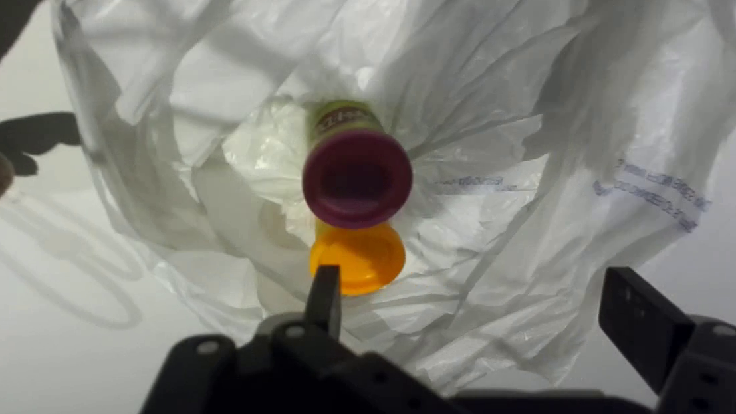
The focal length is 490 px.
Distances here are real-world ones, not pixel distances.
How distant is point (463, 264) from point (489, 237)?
0.03 m

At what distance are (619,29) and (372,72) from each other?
0.383ft

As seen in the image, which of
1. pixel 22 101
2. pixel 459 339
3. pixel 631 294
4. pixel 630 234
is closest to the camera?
pixel 631 294

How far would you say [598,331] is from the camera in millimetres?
434

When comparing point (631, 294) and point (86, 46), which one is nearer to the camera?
point (631, 294)

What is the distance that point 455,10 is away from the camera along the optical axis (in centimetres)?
23.0

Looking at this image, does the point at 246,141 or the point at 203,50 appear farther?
the point at 246,141

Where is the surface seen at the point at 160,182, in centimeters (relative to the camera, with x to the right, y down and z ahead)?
(-9.1, -1.1, 21.7)

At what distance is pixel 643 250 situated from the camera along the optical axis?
0.28 meters

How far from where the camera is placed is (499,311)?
1.028 ft

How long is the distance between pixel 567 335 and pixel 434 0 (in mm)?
209

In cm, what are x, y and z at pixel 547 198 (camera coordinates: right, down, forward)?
(10.6, -0.5, 28.4)

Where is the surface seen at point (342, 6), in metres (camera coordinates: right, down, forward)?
(-0.011, -0.086, 0.210)

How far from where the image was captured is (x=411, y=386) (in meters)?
0.09

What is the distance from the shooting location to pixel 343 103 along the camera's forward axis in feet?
0.80

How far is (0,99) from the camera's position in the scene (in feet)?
0.74

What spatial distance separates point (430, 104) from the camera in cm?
25.8

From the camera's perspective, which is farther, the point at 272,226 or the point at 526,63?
the point at 272,226

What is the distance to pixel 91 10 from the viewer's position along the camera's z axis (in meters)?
0.16

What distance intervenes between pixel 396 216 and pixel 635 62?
0.15m

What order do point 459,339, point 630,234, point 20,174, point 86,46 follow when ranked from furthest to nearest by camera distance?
point 459,339 > point 630,234 > point 20,174 > point 86,46

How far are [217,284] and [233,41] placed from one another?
0.11m

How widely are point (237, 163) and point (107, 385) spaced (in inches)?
9.36
